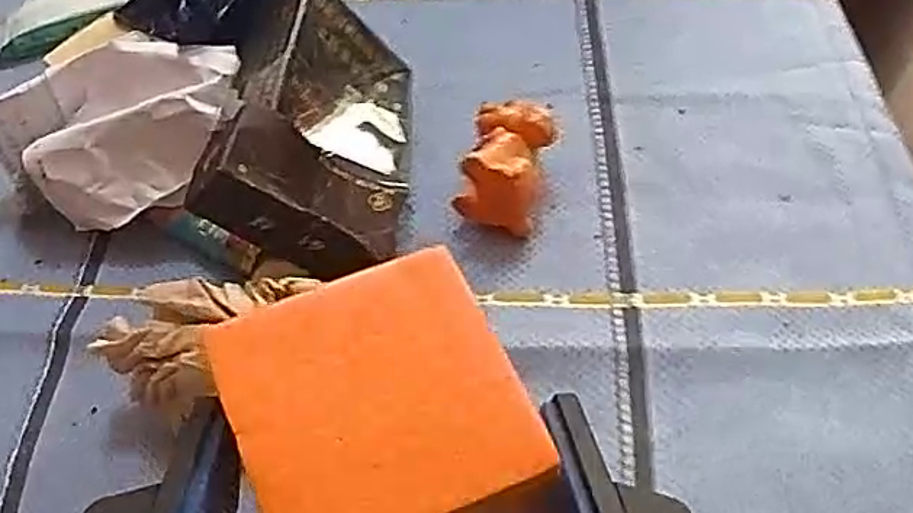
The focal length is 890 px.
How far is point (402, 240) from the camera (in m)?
0.270
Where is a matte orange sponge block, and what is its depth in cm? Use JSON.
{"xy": [382, 430], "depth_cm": 10.0}
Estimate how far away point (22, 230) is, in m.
0.297
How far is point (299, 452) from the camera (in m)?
0.099
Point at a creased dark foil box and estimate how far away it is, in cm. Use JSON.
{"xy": [302, 140], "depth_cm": 24.6}
